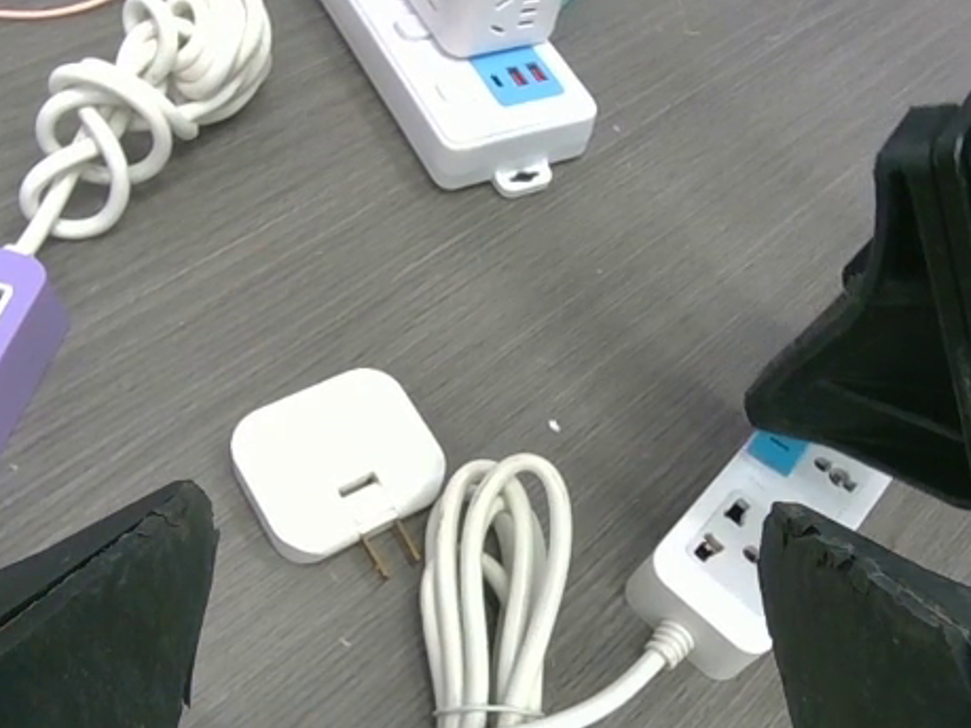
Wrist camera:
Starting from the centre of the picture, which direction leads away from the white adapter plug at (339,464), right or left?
right

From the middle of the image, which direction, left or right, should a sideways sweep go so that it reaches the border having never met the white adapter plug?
right

